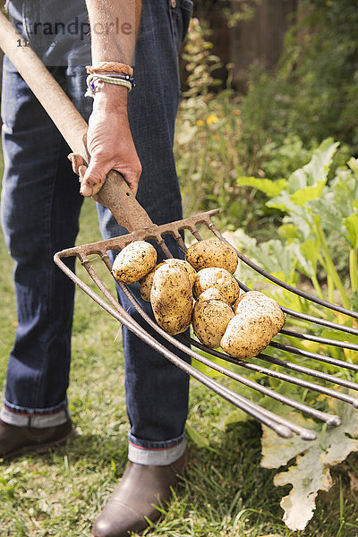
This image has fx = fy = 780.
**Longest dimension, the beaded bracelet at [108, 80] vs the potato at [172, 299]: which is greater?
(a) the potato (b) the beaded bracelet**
a

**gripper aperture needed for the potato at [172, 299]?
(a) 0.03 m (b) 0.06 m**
b

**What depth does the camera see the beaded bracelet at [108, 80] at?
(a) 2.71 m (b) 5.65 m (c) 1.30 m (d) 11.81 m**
c

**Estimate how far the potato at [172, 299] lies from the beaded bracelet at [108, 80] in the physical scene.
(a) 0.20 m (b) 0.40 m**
b

